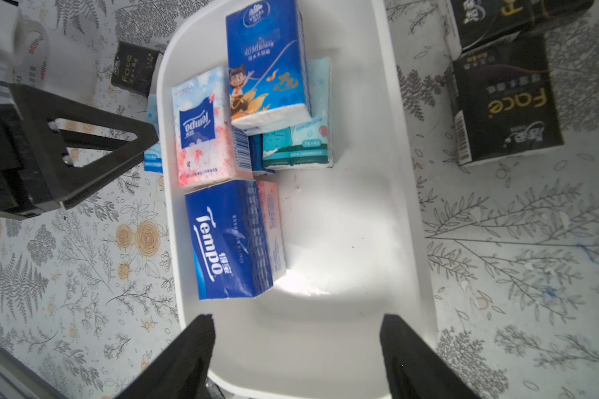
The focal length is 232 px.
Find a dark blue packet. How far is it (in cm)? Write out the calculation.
Position in the image: (231, 239)
Endpoints: (192, 246), (266, 235)
Size in pixels = √((266 − 192)² + (246 − 235)²) = 75 px
Real size ≈ 5.3 cm
Depth = focal length × real size ÷ size in pixels = 232 × 5.3 ÷ 75 = 16.4 cm
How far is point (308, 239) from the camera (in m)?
0.197
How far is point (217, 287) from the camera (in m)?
0.157
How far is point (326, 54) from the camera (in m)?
0.196
